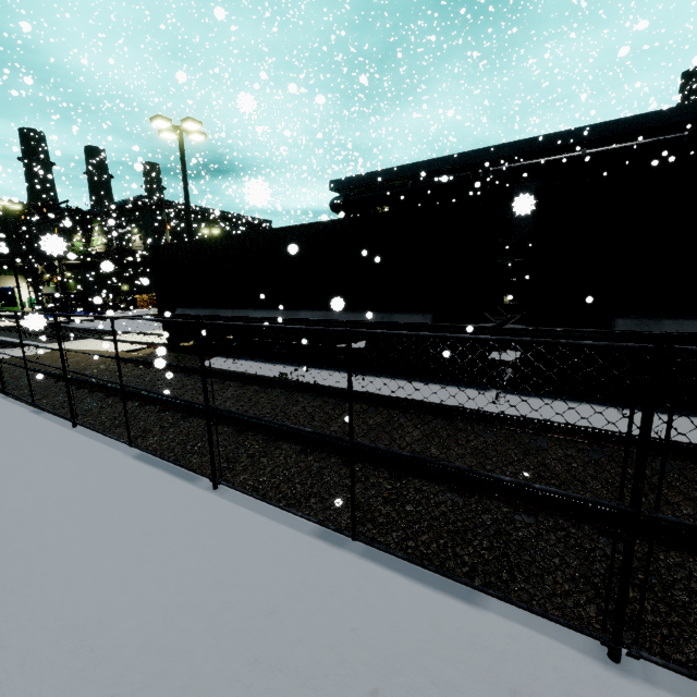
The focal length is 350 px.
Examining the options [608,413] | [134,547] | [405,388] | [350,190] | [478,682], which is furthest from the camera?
[350,190]

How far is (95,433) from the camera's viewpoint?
6.35m

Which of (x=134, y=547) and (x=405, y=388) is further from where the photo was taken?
(x=405, y=388)

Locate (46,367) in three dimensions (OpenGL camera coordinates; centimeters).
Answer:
(-963, -61, -1110)

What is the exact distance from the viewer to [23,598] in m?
2.94

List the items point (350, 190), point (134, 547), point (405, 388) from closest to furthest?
point (134, 547), point (405, 388), point (350, 190)

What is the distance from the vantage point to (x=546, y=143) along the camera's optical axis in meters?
20.2

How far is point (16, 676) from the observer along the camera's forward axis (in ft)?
7.78

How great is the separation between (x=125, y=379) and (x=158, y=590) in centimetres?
808

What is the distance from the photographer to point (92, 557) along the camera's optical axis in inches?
133

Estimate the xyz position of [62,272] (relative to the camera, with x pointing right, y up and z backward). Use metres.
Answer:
(-23.81, 6.31, -29.03)

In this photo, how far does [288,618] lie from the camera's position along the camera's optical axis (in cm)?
271

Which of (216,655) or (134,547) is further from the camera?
(134,547)

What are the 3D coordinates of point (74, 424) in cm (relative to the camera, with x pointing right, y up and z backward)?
(-520, -144, -662)

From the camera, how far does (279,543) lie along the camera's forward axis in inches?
137

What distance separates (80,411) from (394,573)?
7.44 meters

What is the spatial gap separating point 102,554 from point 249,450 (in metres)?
2.11

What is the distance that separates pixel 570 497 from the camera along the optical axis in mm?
2330

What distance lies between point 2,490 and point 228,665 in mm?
4318

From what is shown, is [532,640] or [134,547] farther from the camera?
[134,547]

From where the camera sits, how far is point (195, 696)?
7.28 ft

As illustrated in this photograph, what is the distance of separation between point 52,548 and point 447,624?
12.5 ft

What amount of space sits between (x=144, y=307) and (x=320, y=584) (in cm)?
5239
